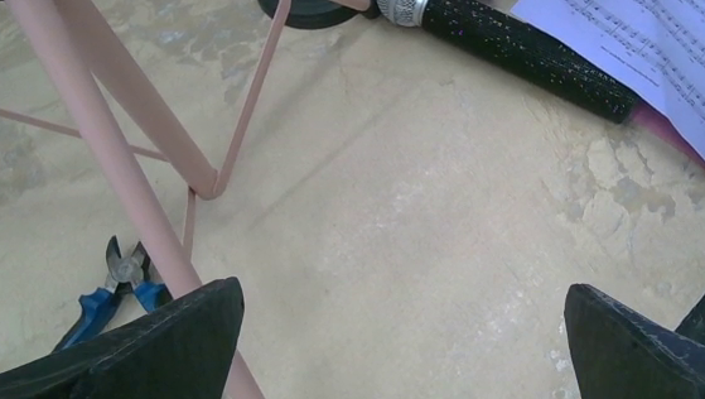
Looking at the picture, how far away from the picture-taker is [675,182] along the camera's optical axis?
38.7 cm

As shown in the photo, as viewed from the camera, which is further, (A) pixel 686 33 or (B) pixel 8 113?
(B) pixel 8 113

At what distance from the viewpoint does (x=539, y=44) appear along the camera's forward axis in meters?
0.410

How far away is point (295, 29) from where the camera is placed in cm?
49.5

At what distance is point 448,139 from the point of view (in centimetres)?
42.7

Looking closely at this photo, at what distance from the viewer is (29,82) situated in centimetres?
50.1

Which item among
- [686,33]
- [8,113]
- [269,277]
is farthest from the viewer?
[8,113]

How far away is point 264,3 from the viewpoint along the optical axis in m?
0.502

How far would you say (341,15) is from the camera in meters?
0.488

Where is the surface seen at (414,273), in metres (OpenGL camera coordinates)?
(0.045, -0.052, -0.383)

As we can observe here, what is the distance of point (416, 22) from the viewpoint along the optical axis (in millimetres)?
455

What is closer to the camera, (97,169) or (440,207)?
(440,207)

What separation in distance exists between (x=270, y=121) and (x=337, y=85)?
0.063m

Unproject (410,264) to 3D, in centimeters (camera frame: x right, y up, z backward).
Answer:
(4.2, -4.6, -38.7)

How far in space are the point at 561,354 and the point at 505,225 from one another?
0.099 m

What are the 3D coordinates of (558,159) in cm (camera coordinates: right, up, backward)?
(16.0, 3.1, -40.7)

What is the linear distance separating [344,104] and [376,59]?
0.169 ft

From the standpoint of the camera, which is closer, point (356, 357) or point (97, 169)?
point (356, 357)

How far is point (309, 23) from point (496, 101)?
0.588 feet

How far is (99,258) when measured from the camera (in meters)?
0.420

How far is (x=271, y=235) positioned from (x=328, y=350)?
0.095 meters

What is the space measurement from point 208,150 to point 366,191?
13.2 cm

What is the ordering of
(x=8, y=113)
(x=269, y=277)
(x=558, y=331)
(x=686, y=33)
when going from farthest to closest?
(x=8, y=113) > (x=686, y=33) > (x=269, y=277) > (x=558, y=331)
